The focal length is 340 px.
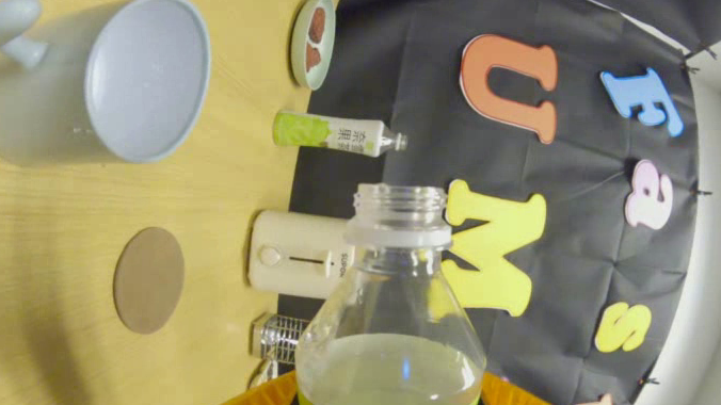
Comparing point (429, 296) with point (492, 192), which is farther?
point (492, 192)

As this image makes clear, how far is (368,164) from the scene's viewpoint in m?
0.752

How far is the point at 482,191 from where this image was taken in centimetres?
76.9

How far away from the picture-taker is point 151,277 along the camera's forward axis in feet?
0.927

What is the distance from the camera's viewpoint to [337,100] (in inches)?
29.08

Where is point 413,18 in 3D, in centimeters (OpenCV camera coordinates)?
(11.8, -53.2, 73.4)

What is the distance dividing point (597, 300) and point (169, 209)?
3.423 feet

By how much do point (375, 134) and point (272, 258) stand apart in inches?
10.05

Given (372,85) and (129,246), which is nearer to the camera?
(129,246)

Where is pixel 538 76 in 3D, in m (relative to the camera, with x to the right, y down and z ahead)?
(0.454, -0.396, 0.761)

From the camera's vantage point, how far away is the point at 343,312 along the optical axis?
0.311 ft

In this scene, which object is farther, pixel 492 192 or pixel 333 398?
pixel 492 192

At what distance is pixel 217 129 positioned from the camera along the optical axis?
0.378 metres

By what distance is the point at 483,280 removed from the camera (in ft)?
2.548

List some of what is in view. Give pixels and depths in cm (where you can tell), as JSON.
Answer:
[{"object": "small ribbed glass", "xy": [277, 337]}, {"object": "round brown coaster", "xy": [148, 279], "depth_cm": 27.8}, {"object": "light wooden bench", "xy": [19, 287]}, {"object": "cream boxy appliance", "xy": [298, 254], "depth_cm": 46.2}, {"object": "handle", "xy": [1, 23]}]

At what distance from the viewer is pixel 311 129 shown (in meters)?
0.508

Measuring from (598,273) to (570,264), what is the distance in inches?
4.76

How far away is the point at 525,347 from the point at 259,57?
971 millimetres
